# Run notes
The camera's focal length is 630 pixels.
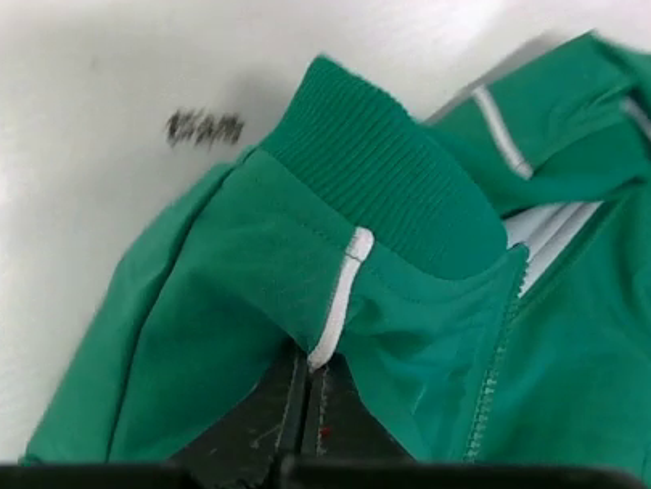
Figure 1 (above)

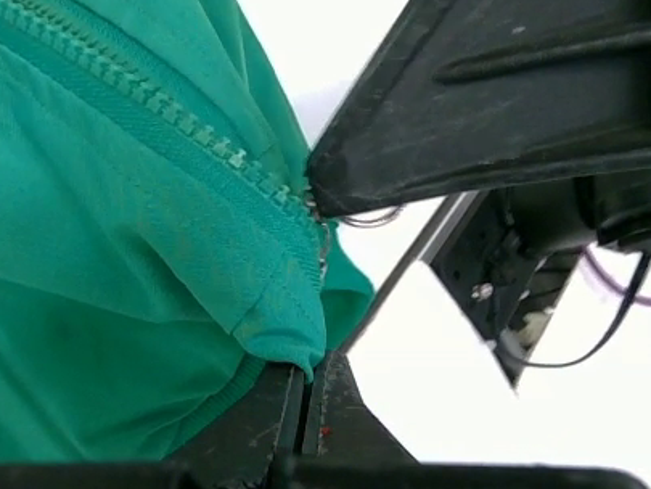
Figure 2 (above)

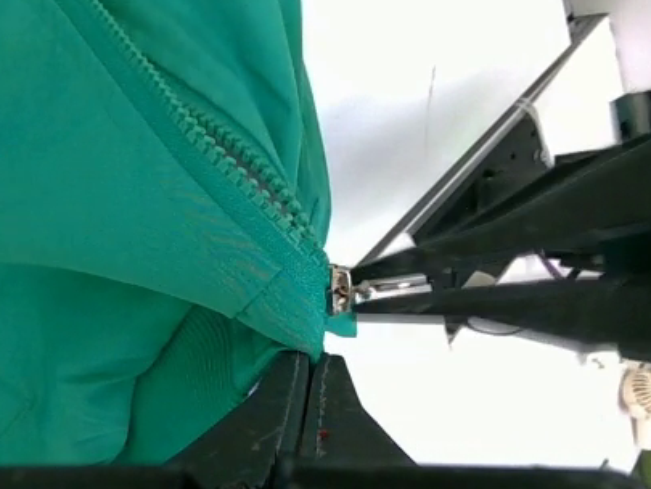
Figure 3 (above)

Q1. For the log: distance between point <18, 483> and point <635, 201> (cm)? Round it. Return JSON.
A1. {"value_cm": 13}

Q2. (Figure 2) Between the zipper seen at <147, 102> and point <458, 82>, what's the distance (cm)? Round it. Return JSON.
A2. {"value_cm": 6}

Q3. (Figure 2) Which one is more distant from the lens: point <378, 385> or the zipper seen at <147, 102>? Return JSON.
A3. {"value": "point <378, 385>"}

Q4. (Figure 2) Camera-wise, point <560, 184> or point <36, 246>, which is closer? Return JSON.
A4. {"value": "point <36, 246>"}

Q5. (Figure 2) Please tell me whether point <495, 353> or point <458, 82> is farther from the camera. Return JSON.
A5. {"value": "point <495, 353>"}

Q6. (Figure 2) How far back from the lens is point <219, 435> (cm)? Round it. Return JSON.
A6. {"value_cm": 9}

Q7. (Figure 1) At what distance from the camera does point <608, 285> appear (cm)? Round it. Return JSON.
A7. {"value_cm": 29}

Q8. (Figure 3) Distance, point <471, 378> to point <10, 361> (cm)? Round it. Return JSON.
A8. {"value_cm": 44}

